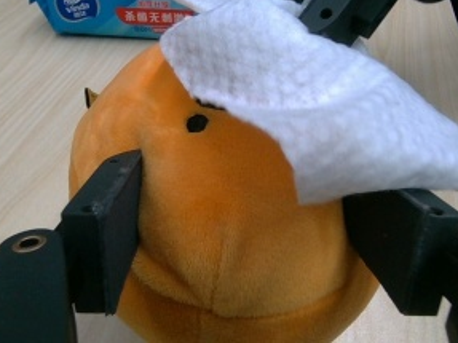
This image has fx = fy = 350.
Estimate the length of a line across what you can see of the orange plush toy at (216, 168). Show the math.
Real size ≈ 9.0 cm
Opposite edges: (106, 89), (375, 283)
Size in pixels = √((375 - 106)² + (283 - 89)²) = 332 px
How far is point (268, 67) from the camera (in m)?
0.08
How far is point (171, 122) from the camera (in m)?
0.09
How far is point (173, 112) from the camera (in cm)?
8.7
